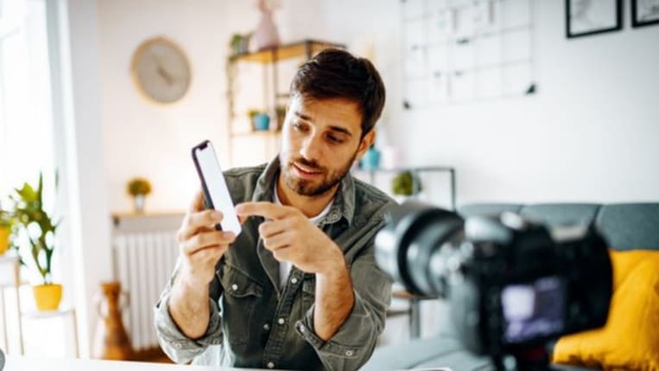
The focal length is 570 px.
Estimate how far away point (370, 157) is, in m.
2.88
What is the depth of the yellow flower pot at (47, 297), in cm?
257.2
